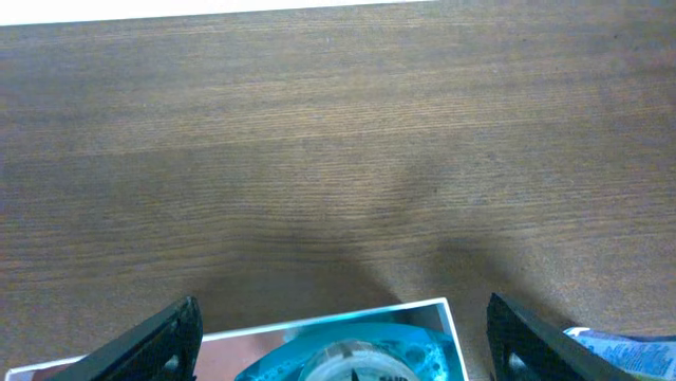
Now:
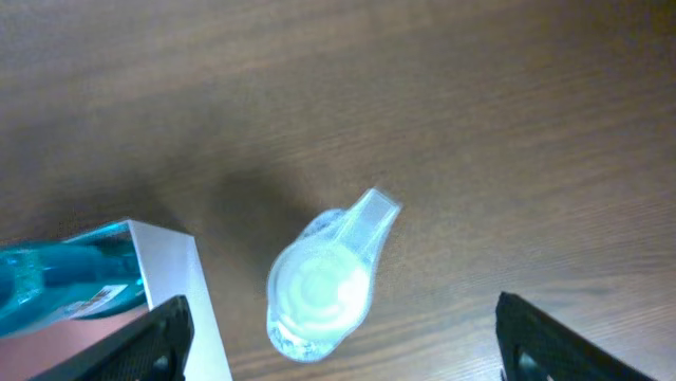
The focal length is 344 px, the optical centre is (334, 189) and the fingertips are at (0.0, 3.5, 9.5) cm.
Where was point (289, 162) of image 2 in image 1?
[517, 238]
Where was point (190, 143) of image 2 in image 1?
[404, 195]
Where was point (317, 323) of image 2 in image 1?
out of view
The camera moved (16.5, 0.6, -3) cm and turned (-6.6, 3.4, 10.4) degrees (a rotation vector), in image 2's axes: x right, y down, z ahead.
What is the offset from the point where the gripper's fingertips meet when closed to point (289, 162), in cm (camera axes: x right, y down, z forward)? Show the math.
In image 1: (517, 238)
Lens distortion: small
Corrected for the turn = (517, 238) rotated by (6.6, -3.4, -10.4) degrees = (493, 167)
Parallax in x = 493 - 289 = 204 px
Pixels from centre = 493 - 334 = 159 px
Depth = (focal length · move right - pixels from centre · move ahead) / parallax = (344 · 16.5 - 159 · (-3)) / 204 = (5676 - (-477)) / 204 = 6153 / 204 = 30.2 cm
Right of the camera = (x - centre x) · depth / focal length = (289 - 334) · 30.2 / 344 = -4.0 cm
Down from the camera = (y - centre y) · depth / focal length = (162 - 189) · 30.2 / 344 = -2.4 cm
From the fingertips = (right, down, depth) - fingertips = (-4.0, -2.4, 30.2) - (0.0, 3.5, 9.5) = (-4.0, -5.9, 20.7) cm
Would closing now pinch that exact spot? no
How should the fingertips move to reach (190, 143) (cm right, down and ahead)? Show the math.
In image 1: (404, 195)
Lens distortion: small
Corrected for the turn = (404, 195) rotated by (6.6, -3.4, -10.4) degrees = (380, 145)
Parallax in x = 380 - 190 = 190 px
Pixels from centre = 380 - 334 = 46 px
Depth = (focal length · move right - pixels from centre · move ahead) / parallax = (344 · 16.5 - 46 · (-3)) / 190 = (5676 - (-138)) / 190 = 5814 / 190 = 30.6 cm
Right of the camera = (x - centre x) · depth / focal length = (190 - 334) · 30.6 / 344 = -12.8 cm
Down from the camera = (y - centre y) · depth / focal length = (143 - 189) · 30.6 / 344 = -4.1 cm
From the fingertips = (right, down, depth) - fingertips = (-12.8, -4.1, 30.6) - (0.0, 3.5, 9.5) = (-12.8, -7.6, 21.1) cm
Would closing now pinch that exact spot? no
